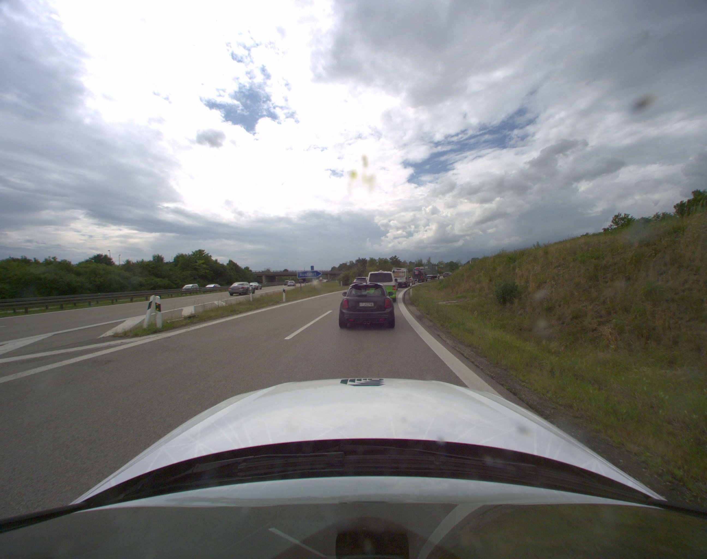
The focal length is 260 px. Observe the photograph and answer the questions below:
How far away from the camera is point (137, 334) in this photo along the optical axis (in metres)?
7.48

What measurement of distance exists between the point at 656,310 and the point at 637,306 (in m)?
0.58

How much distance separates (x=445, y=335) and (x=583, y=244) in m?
9.42

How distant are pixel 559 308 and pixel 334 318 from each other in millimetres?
7882

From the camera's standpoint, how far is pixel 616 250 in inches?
383

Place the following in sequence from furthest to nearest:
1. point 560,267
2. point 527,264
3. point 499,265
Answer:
point 499,265 → point 527,264 → point 560,267

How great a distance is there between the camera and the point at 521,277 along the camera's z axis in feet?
44.1

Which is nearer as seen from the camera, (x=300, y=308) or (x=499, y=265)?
(x=300, y=308)

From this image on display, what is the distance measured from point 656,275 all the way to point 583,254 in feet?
14.0

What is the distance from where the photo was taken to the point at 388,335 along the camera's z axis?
23.5ft

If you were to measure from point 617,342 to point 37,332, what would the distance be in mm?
16401

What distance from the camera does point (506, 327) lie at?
29.9 ft

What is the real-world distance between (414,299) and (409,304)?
774 millimetres

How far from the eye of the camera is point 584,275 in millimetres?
9693

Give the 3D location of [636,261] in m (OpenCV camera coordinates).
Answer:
(8.38, -0.48, 7.97)

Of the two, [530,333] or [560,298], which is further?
[560,298]

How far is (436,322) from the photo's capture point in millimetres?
9177

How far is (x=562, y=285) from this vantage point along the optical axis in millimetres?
10001

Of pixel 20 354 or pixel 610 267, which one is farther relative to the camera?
pixel 610 267

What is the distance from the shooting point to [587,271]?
958 cm

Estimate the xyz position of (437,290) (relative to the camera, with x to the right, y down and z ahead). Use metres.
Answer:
(8.25, 1.33, 27.52)

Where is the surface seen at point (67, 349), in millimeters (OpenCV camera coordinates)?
(-6731, 1639, 6116)

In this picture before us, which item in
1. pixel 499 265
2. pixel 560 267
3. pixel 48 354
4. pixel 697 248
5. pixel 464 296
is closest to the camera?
pixel 48 354
